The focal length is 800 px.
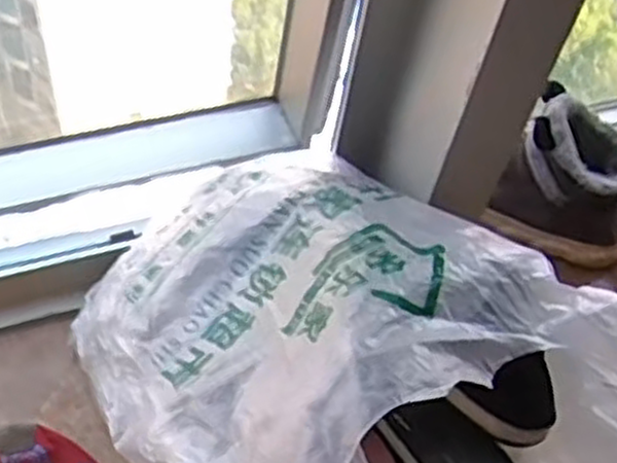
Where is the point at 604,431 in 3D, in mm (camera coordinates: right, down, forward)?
(211, 144, 573)

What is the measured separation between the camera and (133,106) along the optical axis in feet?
2.711

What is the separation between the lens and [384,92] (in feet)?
2.071

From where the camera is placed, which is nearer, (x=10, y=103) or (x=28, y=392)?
(x=28, y=392)

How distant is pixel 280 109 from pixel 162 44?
5.34 inches

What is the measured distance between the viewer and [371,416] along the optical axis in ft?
1.262

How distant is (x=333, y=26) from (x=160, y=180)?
0.191 m

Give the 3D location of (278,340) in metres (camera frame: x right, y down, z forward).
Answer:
(-0.018, 0.065, 0.472)

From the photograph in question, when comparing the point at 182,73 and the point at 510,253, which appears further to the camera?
the point at 182,73

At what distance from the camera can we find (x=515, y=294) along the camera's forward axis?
49.3 centimetres

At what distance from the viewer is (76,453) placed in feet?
1.880

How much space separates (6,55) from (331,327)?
1.593 ft

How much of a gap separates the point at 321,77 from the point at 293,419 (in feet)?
1.207

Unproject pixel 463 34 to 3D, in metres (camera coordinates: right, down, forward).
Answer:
(0.100, -0.127, 0.548)

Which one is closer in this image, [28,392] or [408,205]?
[408,205]

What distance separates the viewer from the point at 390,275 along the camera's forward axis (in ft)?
1.523

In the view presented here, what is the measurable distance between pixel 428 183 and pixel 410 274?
0.178 meters

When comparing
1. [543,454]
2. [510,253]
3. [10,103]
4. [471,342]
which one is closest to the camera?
[471,342]

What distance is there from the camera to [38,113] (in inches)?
30.60

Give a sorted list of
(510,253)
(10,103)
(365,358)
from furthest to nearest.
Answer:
(10,103) > (510,253) > (365,358)

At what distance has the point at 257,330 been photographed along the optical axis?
49.4cm

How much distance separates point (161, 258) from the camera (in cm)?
58.4

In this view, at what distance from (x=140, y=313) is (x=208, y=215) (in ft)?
0.298
